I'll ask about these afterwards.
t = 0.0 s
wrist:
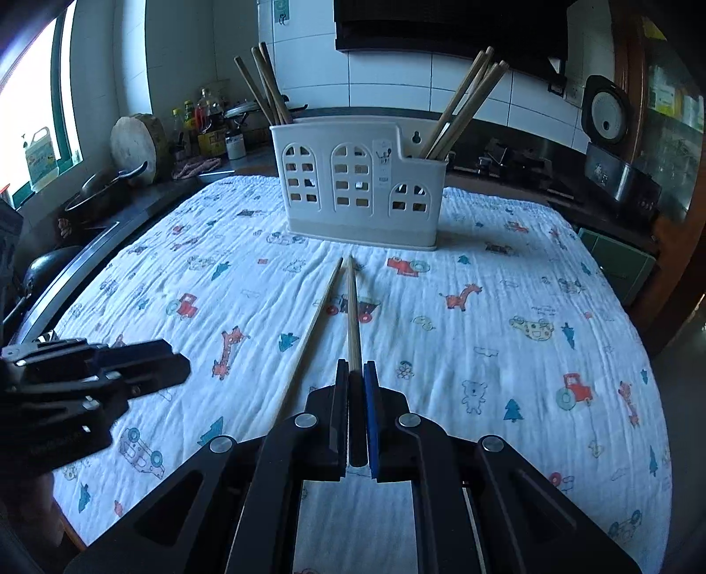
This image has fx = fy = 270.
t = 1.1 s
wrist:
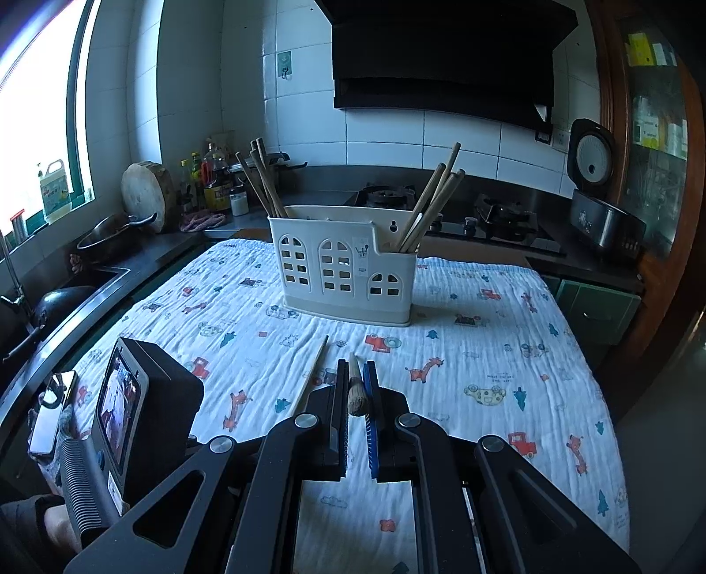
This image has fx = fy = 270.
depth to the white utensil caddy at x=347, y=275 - 34.1 cm.
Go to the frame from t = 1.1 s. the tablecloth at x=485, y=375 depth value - 28.1 cm.
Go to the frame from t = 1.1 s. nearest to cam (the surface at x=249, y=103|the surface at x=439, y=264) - The surface at x=439, y=264.
